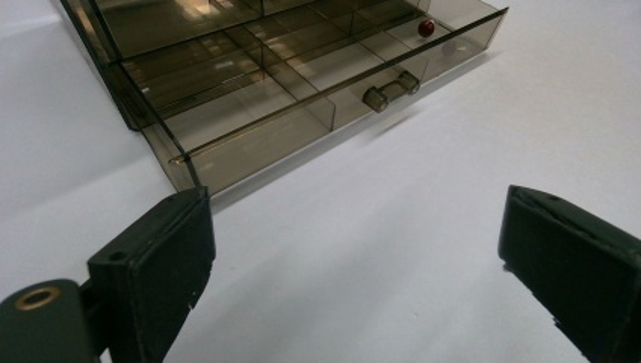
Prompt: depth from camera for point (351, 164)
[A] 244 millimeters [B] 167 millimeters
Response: [B]

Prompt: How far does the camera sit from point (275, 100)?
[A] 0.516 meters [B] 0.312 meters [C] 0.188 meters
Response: [C]

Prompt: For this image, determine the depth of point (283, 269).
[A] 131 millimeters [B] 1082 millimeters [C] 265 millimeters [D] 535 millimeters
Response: [A]

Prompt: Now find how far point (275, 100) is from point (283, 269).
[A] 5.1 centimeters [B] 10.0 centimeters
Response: [B]

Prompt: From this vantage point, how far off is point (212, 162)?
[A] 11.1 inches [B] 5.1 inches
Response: [B]

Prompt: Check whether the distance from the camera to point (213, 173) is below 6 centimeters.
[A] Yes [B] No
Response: [B]

